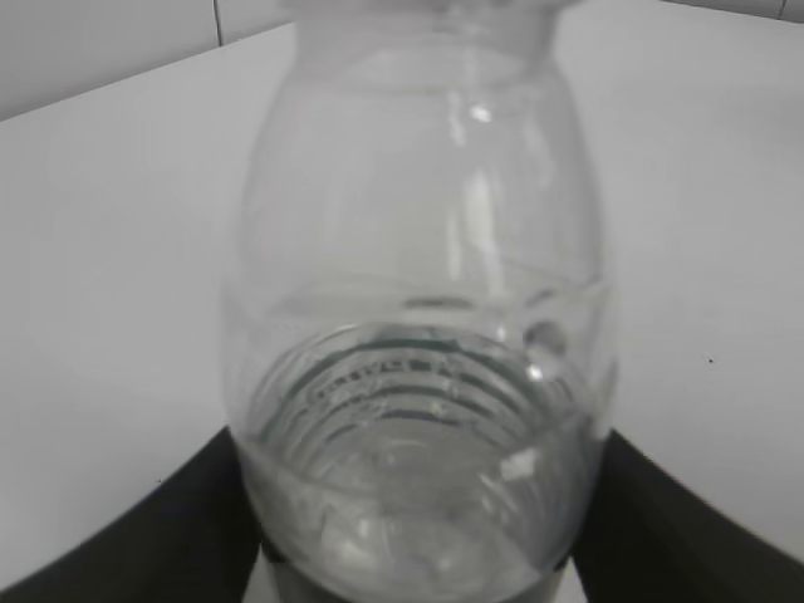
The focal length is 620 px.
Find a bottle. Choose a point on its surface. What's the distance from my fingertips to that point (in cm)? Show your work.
Where the fingertips would meet: pixel (416, 463), depth ≈ 12.0 cm
Bottle: pixel (421, 315), depth ≈ 24.9 cm
Forward = object depth - fingertip depth = 24.9 - 12.0 = 12.9 cm
Right of the fingertips ≈ 0.5 cm
Down from the fingertips ≈ -2.1 cm
Straight-line distance = sqrt(forward^2 + right^2 + down^2) = sqrt(12.9^2 + 0.5^2 + (-2.1)^2) = 13.1 cm
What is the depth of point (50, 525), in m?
0.173
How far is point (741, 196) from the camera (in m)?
0.333
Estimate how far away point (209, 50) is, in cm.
48.7
